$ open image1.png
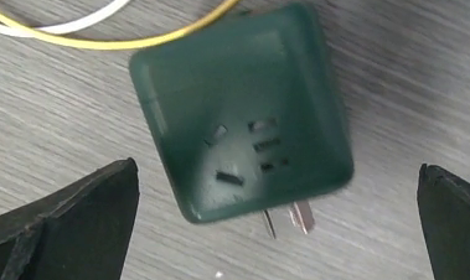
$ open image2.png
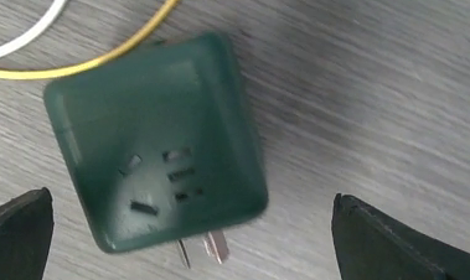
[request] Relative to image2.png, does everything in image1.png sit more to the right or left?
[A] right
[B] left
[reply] A
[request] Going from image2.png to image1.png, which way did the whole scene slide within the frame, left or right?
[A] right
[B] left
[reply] A
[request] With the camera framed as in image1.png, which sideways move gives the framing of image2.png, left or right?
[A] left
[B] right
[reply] B
